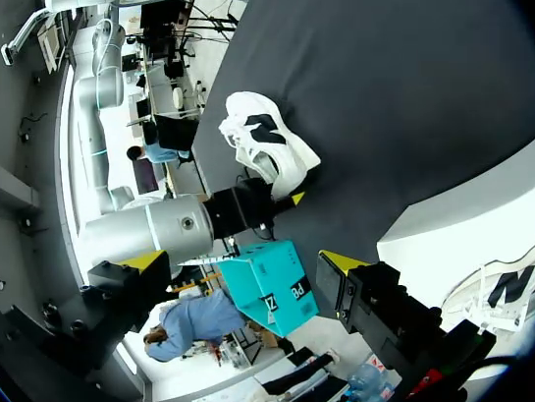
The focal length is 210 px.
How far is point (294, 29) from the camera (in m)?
0.38
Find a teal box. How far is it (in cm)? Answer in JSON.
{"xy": [266, 279], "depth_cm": 53.4}
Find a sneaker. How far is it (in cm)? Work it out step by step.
Pixel: (255, 131)
Opposite edges: (239, 162), (284, 125)
Size in the image = √((284 − 239)² + (162 − 125)²) = 58 px
Actual size ≈ 12.2 cm
Depth = focal length × actual size / size in the image = 210 × 12.2 / 58 = 44.2 cm
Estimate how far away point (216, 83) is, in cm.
78.7
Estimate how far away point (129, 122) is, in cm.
317.0
